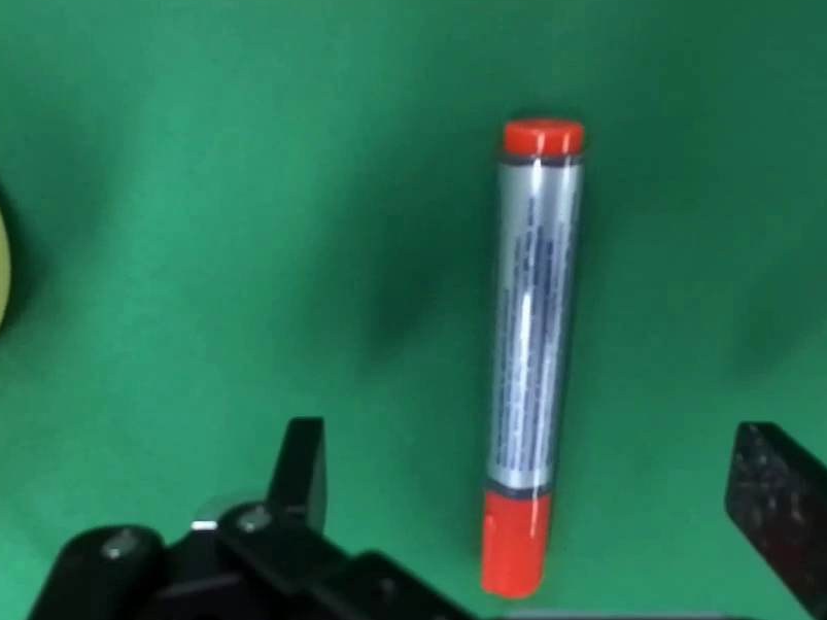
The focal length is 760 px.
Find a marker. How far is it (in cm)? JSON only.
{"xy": [540, 168], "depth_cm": 16.5}
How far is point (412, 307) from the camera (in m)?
0.196
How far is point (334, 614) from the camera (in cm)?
8.8
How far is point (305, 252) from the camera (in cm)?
18.9
